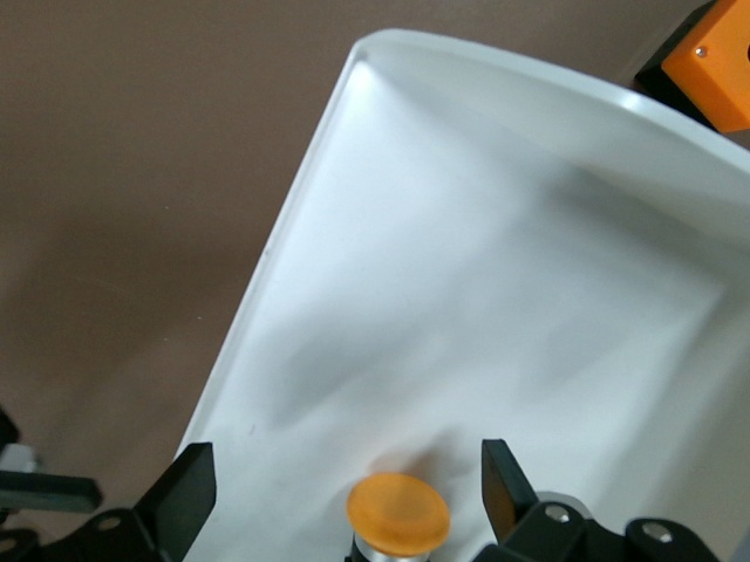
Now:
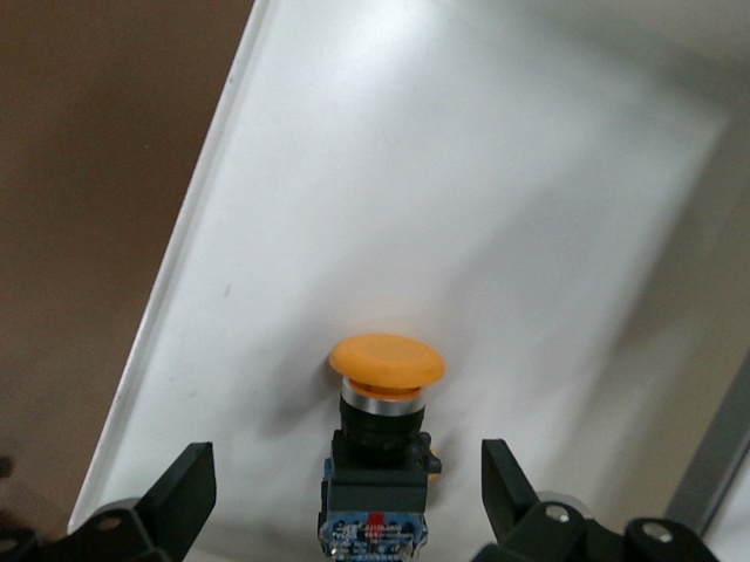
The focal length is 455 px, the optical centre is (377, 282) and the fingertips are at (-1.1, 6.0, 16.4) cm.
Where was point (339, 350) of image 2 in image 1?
[354, 503]
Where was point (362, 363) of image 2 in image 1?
[375, 525]
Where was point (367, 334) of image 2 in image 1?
[378, 474]
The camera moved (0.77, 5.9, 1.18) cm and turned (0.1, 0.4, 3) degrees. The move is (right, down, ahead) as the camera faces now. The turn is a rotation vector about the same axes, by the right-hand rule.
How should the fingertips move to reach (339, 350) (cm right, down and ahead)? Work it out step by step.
Match in image 1: (354, 503)
Lens distortion: small
Corrected for the turn = (354, 503) rotated by (-0.1, -0.4, -3) degrees = (362, 505)
Parallax in y = 505 - 350 = 155 px
Pixels from centre = 505 - 282 = 223 px
Depth = (focal length × move down - pixels from centre × move ahead) / parallax = (455 × 5.9 - 223 × 1.18) / 155 = (2684.5 - 263.14) / 155 = 2421.36 / 155 = 15.6 cm
Right of the camera = (x - centre x) × depth / focal length = (339 - 377) × 15.6 / 455 = -1.3 cm
Down from the camera = (y - centre y) × depth / focal length = (350 - 282) × 15.6 / 455 = 2.3 cm
From the fingertips = (right, down, depth) - fingertips = (-1.3, 2.3, 15.6) - (-1.1, 6.0, 16.4) = (-0.2, -3.7, -0.8) cm
Between the fingers? no
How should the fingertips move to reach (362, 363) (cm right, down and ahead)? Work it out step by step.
Match in image 1: (375, 525)
Lens distortion: small
Corrected for the turn = (375, 525) rotated by (-0.1, -0.4, -3) degrees = (385, 526)
Parallax in y = 526 - 363 = 163 px
Pixels from centre = 526 - 282 = 244 px
Depth = (focal length × move down - pixels from centre × move ahead) / parallax = (455 × 5.9 - 244 × 1.18) / 163 = (2684.5 - 287.92) / 163 = 2396.58 / 163 = 14.7 cm
Right of the camera = (x - centre x) × depth / focal length = (362 - 377) × 14.7 / 455 = -0.5 cm
Down from the camera = (y - centre y) × depth / focal length = (363 - 282) × 14.7 / 455 = 2.6 cm
From the fingertips = (right, down, depth) - fingertips = (-0.5, 2.6, 14.7) - (-1.1, 6.0, 16.4) = (0.6, -3.4, -1.7) cm
Between the fingers? no
